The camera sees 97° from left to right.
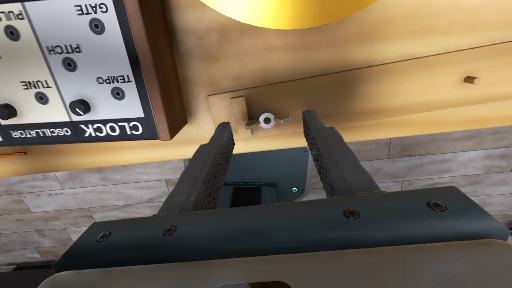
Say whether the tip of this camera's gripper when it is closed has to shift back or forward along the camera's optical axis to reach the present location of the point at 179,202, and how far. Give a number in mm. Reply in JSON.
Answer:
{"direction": "back", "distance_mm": 102}

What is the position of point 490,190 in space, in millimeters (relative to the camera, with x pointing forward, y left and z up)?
(1247, -1288, -255)

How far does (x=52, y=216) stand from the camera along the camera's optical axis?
1.446 m

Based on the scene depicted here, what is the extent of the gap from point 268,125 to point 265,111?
16 millimetres

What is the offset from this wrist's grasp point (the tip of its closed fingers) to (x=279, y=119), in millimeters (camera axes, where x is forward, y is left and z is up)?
(34, -15, 12)

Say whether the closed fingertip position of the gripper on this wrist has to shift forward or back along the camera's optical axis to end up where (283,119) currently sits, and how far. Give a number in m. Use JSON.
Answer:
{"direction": "forward", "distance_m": 0.031}

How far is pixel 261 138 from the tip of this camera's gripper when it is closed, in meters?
0.073

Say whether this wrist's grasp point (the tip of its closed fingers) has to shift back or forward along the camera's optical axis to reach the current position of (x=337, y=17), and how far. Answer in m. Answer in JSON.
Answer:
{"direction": "back", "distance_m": 0.067}

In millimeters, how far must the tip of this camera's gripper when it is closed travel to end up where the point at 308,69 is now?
89

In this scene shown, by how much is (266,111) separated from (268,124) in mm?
15

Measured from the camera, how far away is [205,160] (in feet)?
0.464

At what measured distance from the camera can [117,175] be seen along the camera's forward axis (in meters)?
1.298

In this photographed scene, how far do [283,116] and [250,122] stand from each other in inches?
1.45

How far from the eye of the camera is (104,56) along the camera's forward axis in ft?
0.653

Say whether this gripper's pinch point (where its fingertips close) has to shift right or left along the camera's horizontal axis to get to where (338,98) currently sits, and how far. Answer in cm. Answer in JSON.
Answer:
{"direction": "right", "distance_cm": 8.1}

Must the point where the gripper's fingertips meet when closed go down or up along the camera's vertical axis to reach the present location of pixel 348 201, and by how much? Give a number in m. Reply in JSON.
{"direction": "down", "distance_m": 0.033}

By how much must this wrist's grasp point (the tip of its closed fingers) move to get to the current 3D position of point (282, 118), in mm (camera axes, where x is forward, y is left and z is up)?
(34, -18, 13)

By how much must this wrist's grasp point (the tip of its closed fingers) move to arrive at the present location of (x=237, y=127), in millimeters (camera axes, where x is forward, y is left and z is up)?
(53, 31, 5)

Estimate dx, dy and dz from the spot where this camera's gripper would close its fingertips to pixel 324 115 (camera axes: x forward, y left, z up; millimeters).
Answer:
(51, -68, 18)

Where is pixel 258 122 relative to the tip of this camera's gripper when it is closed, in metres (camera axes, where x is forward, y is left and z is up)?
(0.042, 0.008, 0.009)
